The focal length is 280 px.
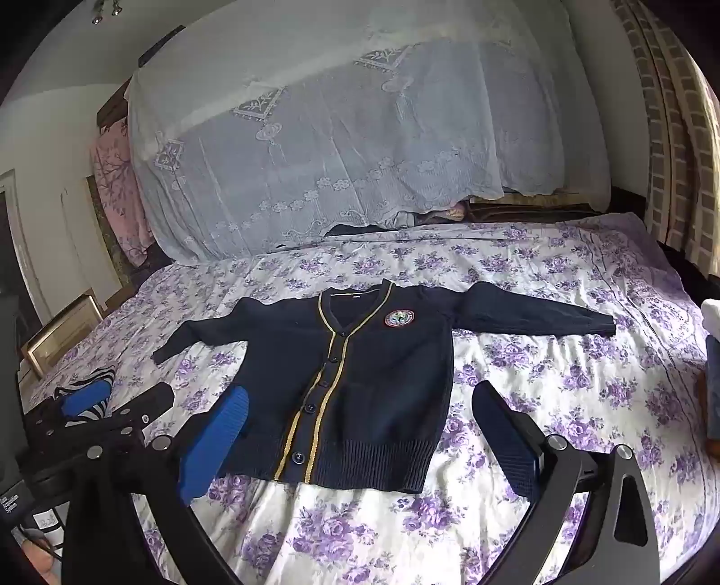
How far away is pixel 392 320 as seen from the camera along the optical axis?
0.469 meters

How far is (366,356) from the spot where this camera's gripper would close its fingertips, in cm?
27.6

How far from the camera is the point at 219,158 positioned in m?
0.811

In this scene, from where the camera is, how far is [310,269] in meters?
0.731

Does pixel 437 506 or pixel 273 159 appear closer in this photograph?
pixel 437 506

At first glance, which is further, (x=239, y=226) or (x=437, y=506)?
(x=239, y=226)

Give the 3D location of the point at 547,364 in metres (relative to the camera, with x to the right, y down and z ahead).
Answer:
(0.253, 0.080, 0.312)

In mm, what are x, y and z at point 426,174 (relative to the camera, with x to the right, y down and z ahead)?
(191, -391, 744)

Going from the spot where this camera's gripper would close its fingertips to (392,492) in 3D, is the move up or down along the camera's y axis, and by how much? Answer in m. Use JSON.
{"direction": "down", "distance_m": 0.140}

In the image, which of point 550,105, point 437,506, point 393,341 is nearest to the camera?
point 437,506

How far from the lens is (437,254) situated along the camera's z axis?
64.5cm

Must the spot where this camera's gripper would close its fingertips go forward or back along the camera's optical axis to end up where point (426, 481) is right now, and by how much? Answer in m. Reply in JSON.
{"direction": "forward", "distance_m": 0.096}

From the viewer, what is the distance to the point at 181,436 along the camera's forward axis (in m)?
0.070

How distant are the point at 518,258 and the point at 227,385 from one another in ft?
2.122

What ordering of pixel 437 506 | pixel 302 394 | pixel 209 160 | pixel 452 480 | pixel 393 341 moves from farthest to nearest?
pixel 209 160, pixel 393 341, pixel 302 394, pixel 452 480, pixel 437 506

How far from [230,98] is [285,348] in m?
0.910

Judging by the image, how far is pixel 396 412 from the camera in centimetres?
29.9

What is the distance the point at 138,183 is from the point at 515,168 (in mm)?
1500

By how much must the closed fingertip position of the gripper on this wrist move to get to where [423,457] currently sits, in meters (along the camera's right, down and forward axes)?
(0.058, 0.109, 0.106)

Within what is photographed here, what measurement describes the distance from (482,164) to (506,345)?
0.570 meters

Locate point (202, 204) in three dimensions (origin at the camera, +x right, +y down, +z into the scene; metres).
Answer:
(-0.631, -0.403, 0.912)

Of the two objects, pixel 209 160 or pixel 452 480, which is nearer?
pixel 452 480

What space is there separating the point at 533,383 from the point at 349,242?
637mm

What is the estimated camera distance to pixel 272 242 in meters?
0.978

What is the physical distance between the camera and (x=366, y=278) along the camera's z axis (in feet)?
2.147

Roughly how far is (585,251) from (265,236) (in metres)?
1.028

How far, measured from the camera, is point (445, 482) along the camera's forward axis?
0.720 ft
